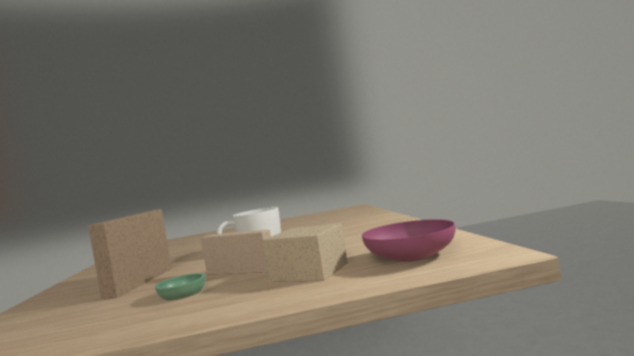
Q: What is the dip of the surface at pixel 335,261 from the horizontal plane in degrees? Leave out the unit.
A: 90
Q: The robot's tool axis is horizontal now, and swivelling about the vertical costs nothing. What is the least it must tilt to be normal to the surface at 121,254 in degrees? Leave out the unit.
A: 0
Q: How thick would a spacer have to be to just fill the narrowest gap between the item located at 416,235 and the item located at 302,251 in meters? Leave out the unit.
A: 0.028
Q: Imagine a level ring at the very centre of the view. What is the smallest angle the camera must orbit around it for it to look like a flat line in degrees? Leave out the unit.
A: 2
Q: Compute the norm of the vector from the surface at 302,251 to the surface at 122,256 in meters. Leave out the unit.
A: 0.315
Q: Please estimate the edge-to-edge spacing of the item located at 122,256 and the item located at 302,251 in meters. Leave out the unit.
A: 0.250
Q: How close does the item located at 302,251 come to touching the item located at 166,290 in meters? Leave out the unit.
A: 0.093
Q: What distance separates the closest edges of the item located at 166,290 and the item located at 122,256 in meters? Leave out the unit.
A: 0.088
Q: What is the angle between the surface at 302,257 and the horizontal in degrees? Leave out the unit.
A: 90
